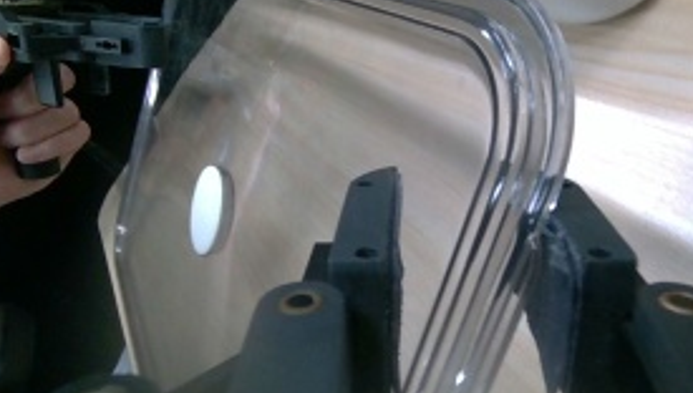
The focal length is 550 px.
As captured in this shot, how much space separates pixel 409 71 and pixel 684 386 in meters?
0.185

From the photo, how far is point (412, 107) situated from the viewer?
0.702 feet

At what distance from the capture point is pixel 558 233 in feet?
0.265

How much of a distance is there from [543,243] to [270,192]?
19.7 cm

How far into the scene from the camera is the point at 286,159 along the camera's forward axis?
0.889 ft

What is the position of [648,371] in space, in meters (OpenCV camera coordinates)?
(0.035, 0.021, 0.061)

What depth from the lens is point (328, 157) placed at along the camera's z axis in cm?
24.4

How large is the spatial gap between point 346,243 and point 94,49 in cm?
27.9

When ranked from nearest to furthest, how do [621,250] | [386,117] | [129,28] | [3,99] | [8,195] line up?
[621,250] < [386,117] < [129,28] < [3,99] < [8,195]

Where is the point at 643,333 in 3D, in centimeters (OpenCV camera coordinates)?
(3.7, 1.7, 6.4)

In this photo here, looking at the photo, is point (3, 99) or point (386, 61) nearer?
point (386, 61)

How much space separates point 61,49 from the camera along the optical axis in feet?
0.994

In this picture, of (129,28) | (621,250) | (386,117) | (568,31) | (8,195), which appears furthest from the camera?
(8,195)

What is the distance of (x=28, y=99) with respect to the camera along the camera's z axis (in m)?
0.340

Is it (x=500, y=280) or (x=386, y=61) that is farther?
(x=386, y=61)

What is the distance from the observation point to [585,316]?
0.071 m

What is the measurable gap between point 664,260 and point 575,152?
0.138 feet

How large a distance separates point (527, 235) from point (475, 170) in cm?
9.2

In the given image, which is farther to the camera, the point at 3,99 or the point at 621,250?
the point at 3,99

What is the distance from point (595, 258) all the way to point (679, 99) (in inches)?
3.65

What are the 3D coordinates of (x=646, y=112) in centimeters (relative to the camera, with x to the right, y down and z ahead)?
(8.3, -2.3, 14.2)

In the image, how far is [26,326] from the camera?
34.5cm

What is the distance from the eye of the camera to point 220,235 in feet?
0.935
